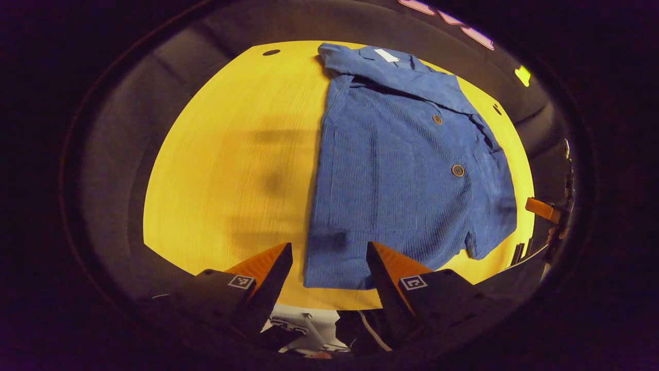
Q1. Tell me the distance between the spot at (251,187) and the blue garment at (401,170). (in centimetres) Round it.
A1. I get 22 centimetres.

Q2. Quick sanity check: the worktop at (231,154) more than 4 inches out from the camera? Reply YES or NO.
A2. YES

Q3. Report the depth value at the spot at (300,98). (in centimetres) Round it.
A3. Roughly 24 centimetres.

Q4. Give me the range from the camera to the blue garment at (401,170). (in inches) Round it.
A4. It's 8 inches away.

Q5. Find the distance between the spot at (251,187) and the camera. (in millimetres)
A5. Roughly 216 millimetres from the viewpoint.

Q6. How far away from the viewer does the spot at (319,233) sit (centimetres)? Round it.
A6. Maybe 20 centimetres.

